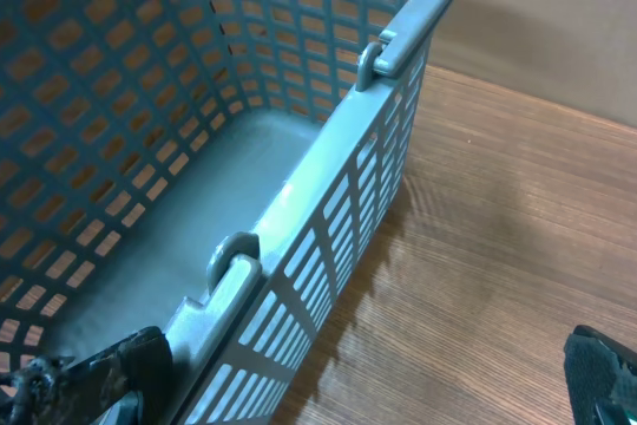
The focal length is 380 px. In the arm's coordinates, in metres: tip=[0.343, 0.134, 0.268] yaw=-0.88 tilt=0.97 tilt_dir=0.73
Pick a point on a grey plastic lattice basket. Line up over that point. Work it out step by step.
Grey plastic lattice basket: pixel (189, 129)
Spot straight below the gripper: (388, 405)
Error right in the image ≈ -0.216 m
Error up in the image ≈ 0.272 m
Image right, in the arm's axes = (cos(yaw), sin(yaw)) = (cos(-0.88), sin(-0.88)) = (0.637, -0.771)
Image up, in the arm's axes = (-sin(yaw), cos(yaw)) = (0.771, 0.637)
Move = error right · image right + error up · image up = -0.216 · (0.637, -0.771) + 0.272 · (0.771, 0.637) = (0.072, 0.340) m
Target = tip + move = (0.343, 0.134) + (0.072, 0.340) = (0.415, 0.474) m
Length of the move = √(0.072² + 0.340²) = 0.348 m
Lined up already (within 0.02 m)? 0.348 ≥ 0.02, so no
